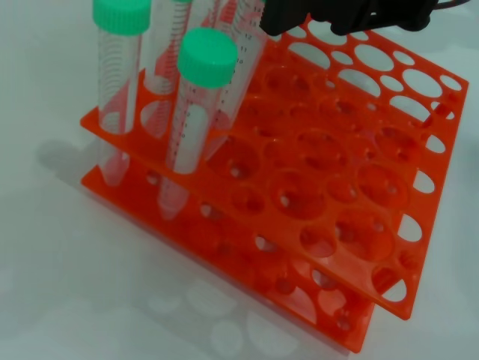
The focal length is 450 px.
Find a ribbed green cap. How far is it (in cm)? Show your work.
Position in the image: (208, 52)
Edge pixels: (200, 85), (215, 29)
Size in the image = √((215 - 200)² + (85 - 29)²) = 58 px
Real size ≈ 2.0 cm
Depth = focal length · real size / size in the image = 450 · 2.0 / 58 = 15.5 cm
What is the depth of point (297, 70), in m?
0.270
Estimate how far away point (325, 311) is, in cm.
22.3
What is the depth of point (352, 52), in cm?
30.9
